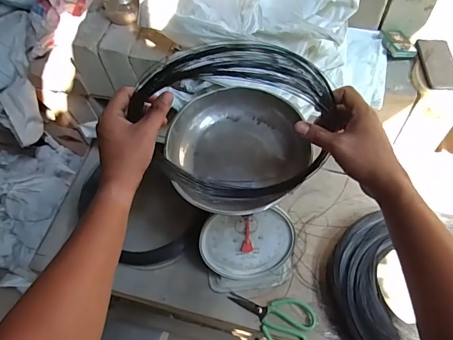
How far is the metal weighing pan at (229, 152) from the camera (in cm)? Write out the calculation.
Endpoints: (163, 151), (312, 151)
Real size: about 26.1 cm
Size in pixels = 312 - 163 = 149 px
Focal length: about 380 px
Depth = focal length * real size / size in pixels = 380 * 26.1 / 149 = 66.6 cm
